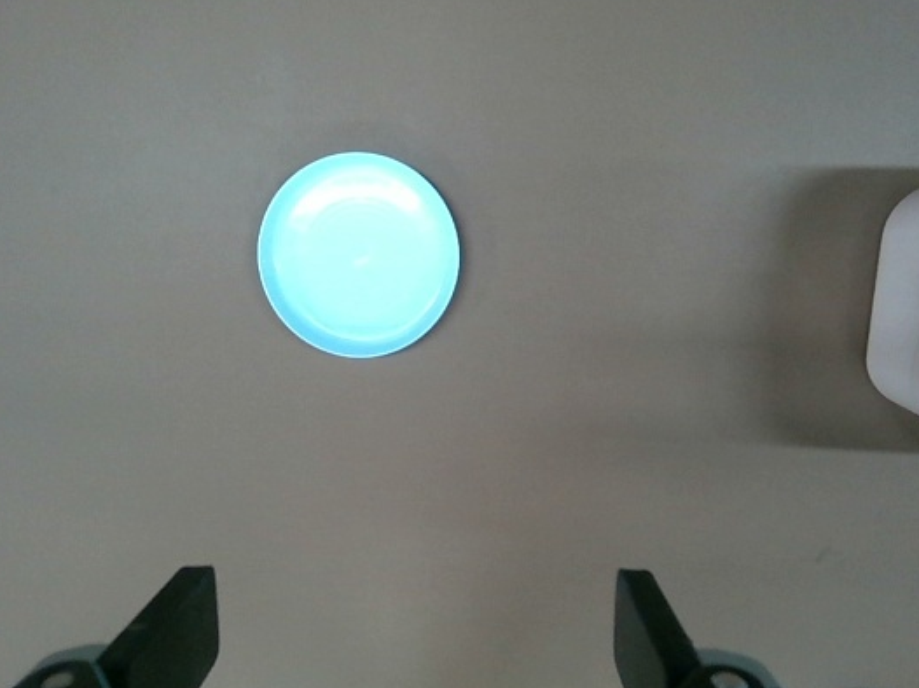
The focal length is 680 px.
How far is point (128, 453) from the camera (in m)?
0.68
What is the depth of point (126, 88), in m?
0.62
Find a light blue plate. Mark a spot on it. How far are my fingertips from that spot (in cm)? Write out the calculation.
Where the fingertips would meet: pixel (415, 607), depth ~ 16.4 cm
Light blue plate: pixel (357, 238), depth ~ 62.1 cm
Ahead = object depth - fingertip depth = 62.1 - 16.4 = 45.7 cm
Right of the fingertips ~ -8.2 cm
Down from the fingertips ~ -16.6 cm
Straight-line distance = sqrt(ahead**2 + right**2 + down**2) = sqrt(45.7**2 + (-8.2)**2 + (-16.6)**2) = 49.3 cm
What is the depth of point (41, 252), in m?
0.65
